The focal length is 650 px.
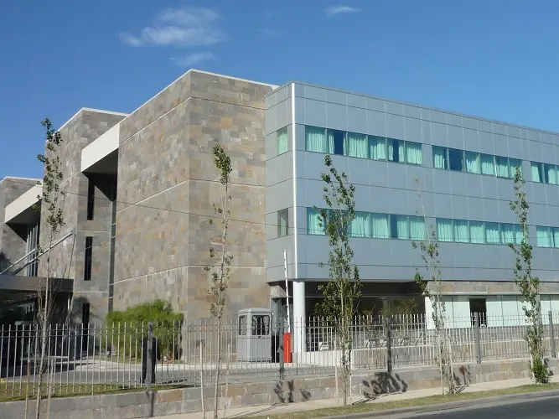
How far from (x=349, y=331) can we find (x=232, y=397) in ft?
12.3

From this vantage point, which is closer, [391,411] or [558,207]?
[391,411]

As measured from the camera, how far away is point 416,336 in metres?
22.0

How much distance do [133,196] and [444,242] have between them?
18985 millimetres

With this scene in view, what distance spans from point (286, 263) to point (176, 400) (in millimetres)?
16728

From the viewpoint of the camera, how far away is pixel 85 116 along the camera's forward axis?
45065 millimetres

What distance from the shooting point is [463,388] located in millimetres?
21282

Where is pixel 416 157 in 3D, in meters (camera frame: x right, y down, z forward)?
(8.05, -3.09, 38.65)

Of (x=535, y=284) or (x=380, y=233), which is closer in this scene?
(x=535, y=284)

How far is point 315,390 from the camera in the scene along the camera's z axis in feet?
61.2

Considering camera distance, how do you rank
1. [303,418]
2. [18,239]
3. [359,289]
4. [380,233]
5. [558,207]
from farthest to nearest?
[18,239] > [558,207] > [380,233] > [359,289] > [303,418]

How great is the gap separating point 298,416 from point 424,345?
8.23 m

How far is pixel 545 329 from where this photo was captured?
86.1 feet

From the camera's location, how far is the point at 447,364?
66.5 feet

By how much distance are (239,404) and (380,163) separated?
2235 centimetres

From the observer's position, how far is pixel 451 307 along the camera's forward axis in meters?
37.6

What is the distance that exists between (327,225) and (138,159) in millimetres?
23457

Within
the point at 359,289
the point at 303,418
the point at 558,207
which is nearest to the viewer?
the point at 303,418

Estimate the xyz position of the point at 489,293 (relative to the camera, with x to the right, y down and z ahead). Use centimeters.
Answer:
(1253, 505, 3940)

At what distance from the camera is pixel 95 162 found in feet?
140

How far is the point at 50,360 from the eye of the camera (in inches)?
549

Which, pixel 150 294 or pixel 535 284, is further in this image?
pixel 150 294

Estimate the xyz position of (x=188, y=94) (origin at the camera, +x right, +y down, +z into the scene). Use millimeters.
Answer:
(-4890, -6165, 34514)
